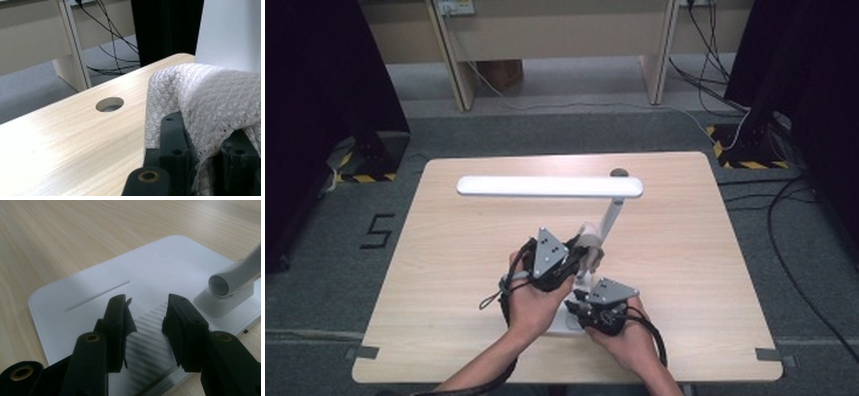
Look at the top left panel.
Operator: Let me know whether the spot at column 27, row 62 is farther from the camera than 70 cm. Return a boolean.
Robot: true
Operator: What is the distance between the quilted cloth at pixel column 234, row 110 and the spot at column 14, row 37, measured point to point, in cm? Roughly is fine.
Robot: 161 cm
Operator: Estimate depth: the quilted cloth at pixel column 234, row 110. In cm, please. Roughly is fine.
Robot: 8 cm
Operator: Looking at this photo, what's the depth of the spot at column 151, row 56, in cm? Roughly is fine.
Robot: 167 cm
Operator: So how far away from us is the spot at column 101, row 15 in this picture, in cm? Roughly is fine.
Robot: 172 cm
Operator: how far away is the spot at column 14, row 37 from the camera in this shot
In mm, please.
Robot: 1534 mm
